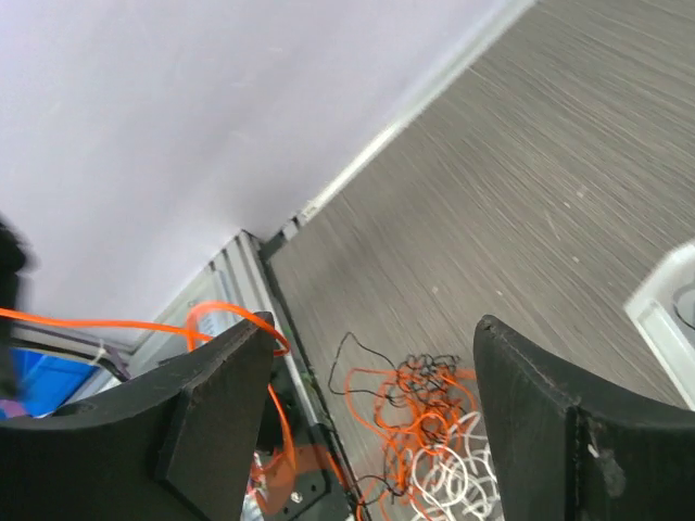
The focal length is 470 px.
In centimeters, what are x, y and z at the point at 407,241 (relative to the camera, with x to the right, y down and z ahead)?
(6.8, -2.1, 52.3)

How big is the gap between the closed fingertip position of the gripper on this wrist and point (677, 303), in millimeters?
287

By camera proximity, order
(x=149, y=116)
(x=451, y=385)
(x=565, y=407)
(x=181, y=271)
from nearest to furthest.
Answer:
(x=565, y=407) → (x=451, y=385) → (x=149, y=116) → (x=181, y=271)

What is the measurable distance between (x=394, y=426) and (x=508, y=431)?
0.354 meters

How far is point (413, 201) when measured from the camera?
54.0cm

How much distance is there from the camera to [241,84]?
0.589 m

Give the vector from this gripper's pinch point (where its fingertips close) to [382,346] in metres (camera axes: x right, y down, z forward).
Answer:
(0.030, 0.070, 0.339)

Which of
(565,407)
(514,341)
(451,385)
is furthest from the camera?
(451,385)

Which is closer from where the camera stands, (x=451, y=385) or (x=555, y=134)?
(x=451, y=385)

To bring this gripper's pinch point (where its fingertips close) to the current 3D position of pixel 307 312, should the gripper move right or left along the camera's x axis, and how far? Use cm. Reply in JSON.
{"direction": "left", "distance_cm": 5.5}

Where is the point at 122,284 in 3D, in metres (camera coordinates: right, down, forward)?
(-0.334, 0.037, 0.722)

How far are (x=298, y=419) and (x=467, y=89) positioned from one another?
0.428 m

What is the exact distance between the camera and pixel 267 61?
583 millimetres

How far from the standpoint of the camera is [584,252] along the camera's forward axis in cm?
39.2

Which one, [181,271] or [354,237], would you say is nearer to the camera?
[354,237]

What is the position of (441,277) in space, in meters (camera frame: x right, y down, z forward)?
(0.097, 0.017, 0.476)

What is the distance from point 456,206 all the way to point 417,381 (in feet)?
0.618

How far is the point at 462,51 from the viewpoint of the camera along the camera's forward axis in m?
0.634

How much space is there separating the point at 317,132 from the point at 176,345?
0.380 meters

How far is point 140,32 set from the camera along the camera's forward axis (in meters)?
0.516

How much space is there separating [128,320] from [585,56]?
73.2 centimetres

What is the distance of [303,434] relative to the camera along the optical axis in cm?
49.5

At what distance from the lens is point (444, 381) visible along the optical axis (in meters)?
0.426

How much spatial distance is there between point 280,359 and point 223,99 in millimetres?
327

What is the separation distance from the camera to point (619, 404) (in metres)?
0.072

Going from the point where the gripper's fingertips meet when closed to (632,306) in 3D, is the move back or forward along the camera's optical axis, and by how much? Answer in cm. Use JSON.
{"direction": "forward", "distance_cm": 17.2}

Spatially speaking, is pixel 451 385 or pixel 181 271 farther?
pixel 181 271
